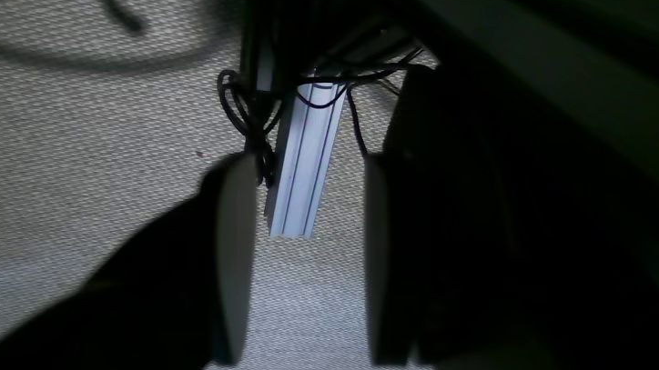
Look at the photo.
Under 400 millimetres from the camera, point (144, 42)?
Answer:
no
What's the range from the camera to point (220, 121)? A rough figure will do.
Answer:
731 millimetres
Find how much deeper point (67, 264) is than point (88, 96) in this image. A rough figure will do.
Answer:
142 millimetres
Say the depth of point (145, 115). A rough figure will do.
Answer:
709 millimetres
What's the camera depth reading for point (51, 170)? A rough figure will do.
Answer:
730 millimetres
What's the distance from my viewpoint to point (19, 100)? A rough figure will do.
Answer:
670 millimetres
Estimate, in the real 3D scene, the distance from point (19, 100) to point (88, 96). A rough figure will do.
Answer:
90 millimetres
